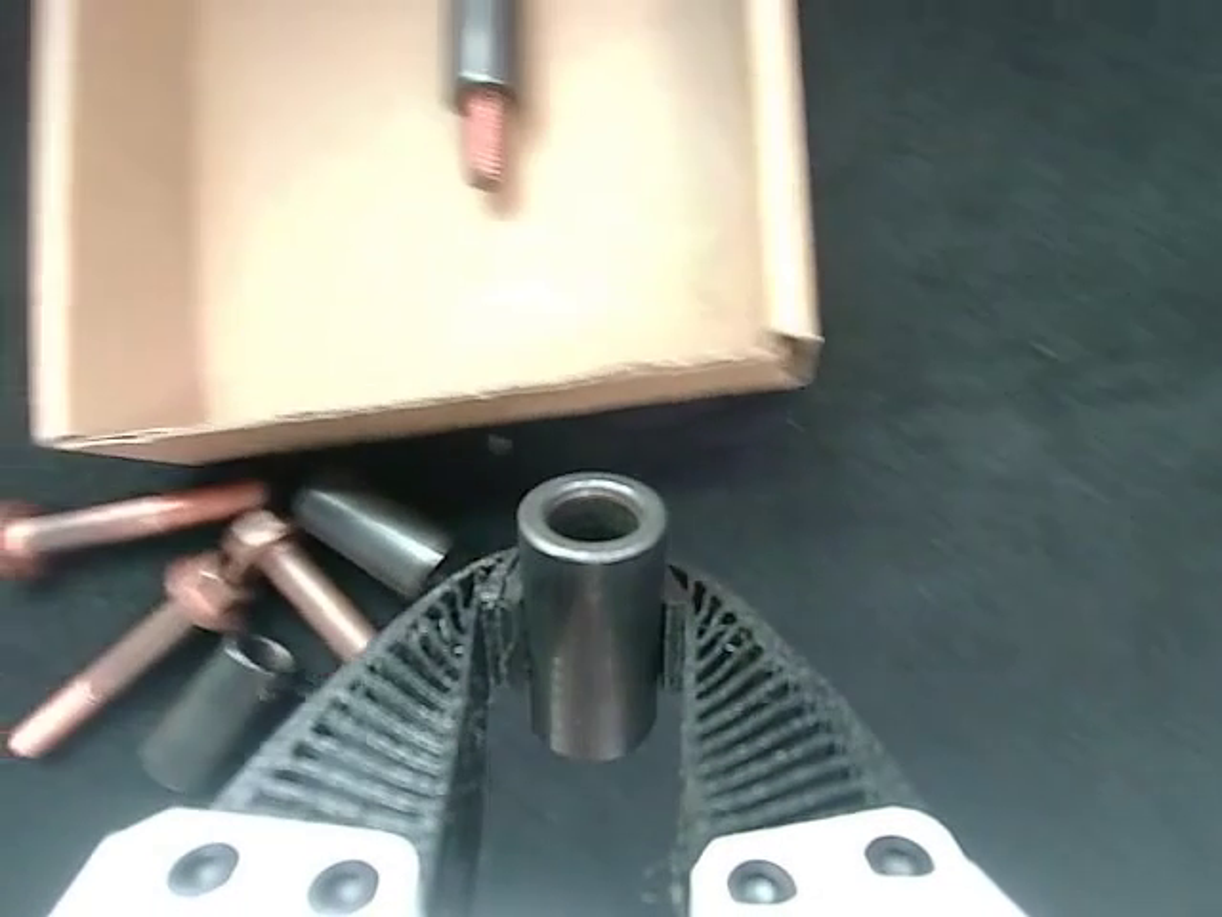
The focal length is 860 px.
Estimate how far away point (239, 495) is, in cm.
20.4
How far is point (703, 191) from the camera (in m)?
0.191
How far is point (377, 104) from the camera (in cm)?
21.2
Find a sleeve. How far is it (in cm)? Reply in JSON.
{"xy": [592, 640], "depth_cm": 11.2}
